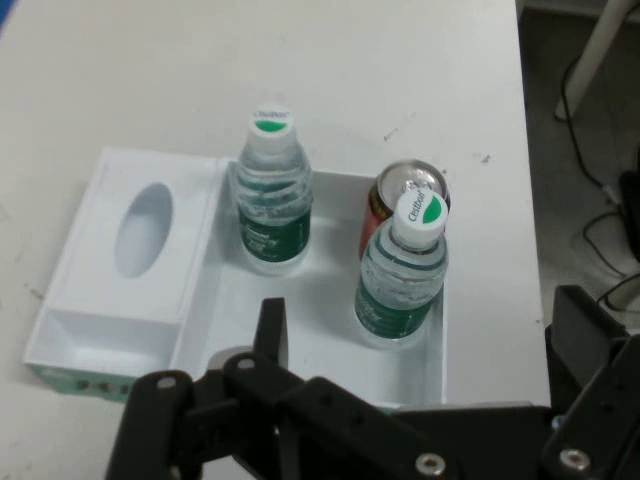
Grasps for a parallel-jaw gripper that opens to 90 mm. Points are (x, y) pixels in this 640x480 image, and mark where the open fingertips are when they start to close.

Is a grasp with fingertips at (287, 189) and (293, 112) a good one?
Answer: Yes

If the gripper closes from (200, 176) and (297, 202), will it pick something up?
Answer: No

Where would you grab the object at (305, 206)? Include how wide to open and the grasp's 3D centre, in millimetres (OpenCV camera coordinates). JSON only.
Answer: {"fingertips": [[222, 140], [312, 170]], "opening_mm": 68, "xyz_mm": [-37, -59, 422]}

